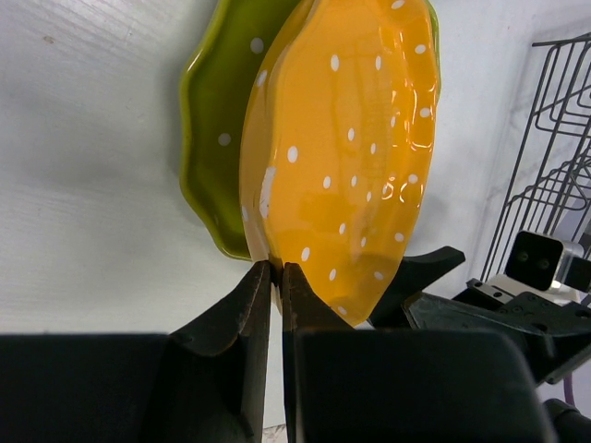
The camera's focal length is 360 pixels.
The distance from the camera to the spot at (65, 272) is eighteen centimetres.
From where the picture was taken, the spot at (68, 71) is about fifteen centimetres away.
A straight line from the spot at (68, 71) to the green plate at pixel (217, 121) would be seven centimetres long.
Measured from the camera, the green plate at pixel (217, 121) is nineteen centimetres away.
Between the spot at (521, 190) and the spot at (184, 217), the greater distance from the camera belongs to the spot at (521, 190).
